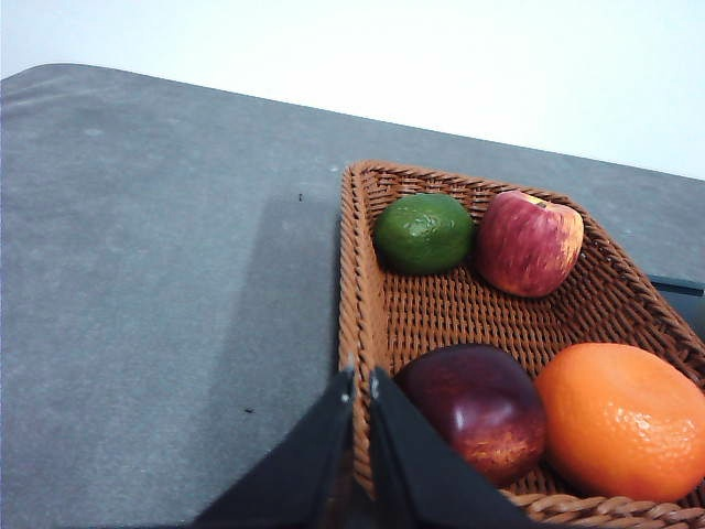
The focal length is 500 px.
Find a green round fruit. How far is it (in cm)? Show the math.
Pixel: (424, 231)
Edge pixels: (375, 234), (474, 234)
Size in the image = 474 - 375 = 99 px
True size ≈ 7.3 cm
Distance from the camera = focal length · true size / size in the image = 500 · 7.3 / 99 = 36.9 cm
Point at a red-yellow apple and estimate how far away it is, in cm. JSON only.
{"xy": [529, 244], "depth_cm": 33.2}
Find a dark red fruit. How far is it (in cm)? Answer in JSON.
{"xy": [474, 409], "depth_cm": 19.4}
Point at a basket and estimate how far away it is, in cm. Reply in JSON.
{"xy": [441, 314], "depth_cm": 33.5}
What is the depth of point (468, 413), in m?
0.194
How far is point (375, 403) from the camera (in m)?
0.106
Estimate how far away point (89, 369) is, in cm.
25.7
